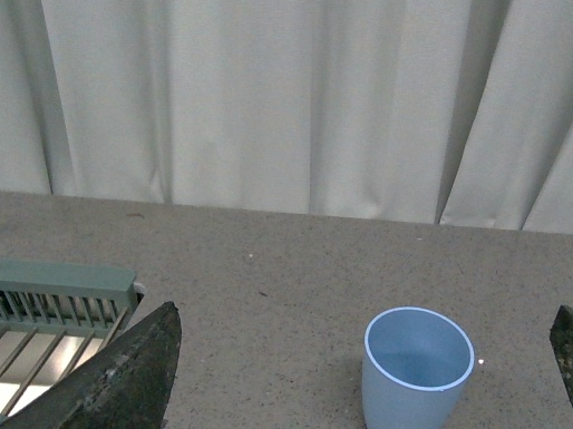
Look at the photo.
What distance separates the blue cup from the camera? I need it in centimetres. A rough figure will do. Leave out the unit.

37

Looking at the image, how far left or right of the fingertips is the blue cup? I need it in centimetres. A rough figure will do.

7 to the right

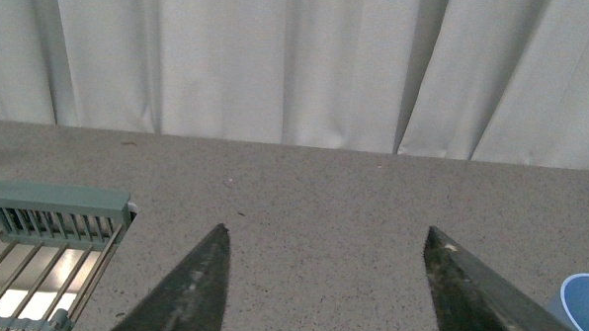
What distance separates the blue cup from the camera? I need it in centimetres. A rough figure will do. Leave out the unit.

31

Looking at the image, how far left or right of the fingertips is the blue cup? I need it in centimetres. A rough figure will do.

22 to the right

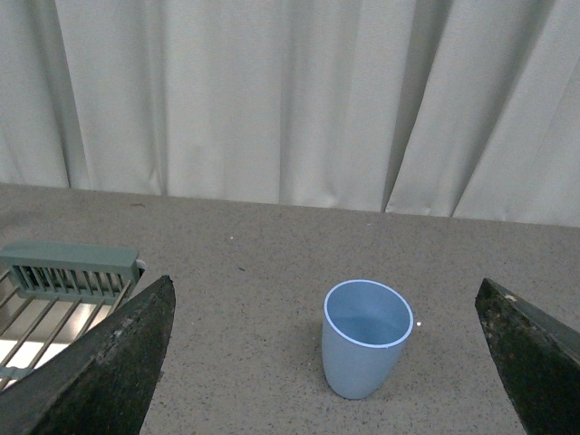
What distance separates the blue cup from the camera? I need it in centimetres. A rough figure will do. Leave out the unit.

38

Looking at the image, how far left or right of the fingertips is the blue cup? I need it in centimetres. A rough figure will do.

7 to the right

